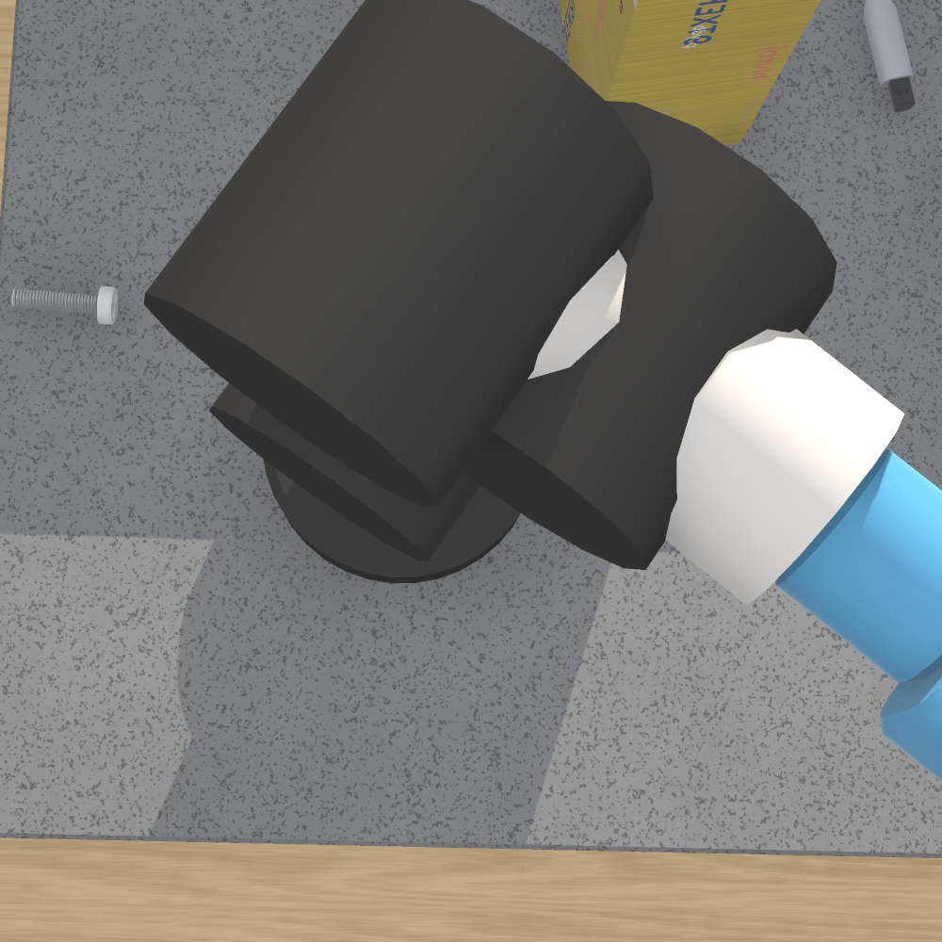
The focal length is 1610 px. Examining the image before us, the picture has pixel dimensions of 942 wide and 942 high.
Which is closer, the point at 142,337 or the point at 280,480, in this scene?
the point at 280,480

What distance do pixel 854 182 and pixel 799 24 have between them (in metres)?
0.128

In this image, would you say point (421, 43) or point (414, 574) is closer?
point (421, 43)

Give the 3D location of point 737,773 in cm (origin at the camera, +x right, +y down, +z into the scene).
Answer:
(10.5, 11.9, 63.4)

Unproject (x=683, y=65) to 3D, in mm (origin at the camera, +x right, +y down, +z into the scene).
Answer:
(76, -146, 581)

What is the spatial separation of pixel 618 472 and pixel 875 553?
0.067m

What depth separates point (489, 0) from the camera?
0.681 m

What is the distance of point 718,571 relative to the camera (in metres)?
0.401

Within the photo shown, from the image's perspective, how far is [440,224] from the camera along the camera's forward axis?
335mm

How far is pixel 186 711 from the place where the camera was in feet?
2.067

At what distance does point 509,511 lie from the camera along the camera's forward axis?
2.008ft

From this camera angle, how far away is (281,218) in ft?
1.108

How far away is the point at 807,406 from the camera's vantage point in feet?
1.260

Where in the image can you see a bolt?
(71,302)

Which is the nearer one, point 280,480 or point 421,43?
point 421,43

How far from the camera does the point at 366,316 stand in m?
0.331

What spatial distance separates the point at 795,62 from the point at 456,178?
39.0cm

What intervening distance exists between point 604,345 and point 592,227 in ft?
0.103
